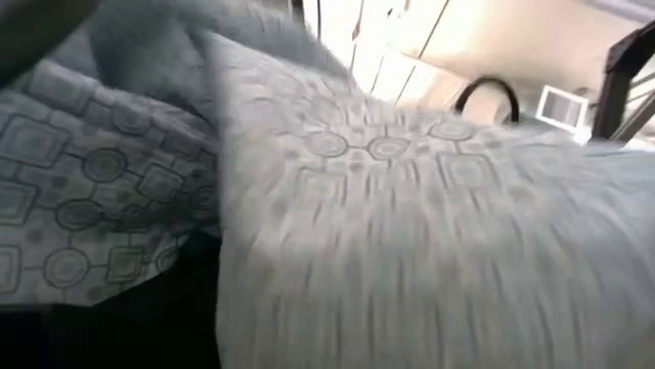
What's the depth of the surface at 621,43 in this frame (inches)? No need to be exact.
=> approx. 23 in
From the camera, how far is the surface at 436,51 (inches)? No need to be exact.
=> approx. 97 in
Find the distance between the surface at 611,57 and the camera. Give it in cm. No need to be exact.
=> approx. 60 cm
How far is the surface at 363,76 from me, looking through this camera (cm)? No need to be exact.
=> approx. 317 cm
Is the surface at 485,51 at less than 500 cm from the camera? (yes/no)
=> yes
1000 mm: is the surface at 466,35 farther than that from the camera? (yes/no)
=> yes
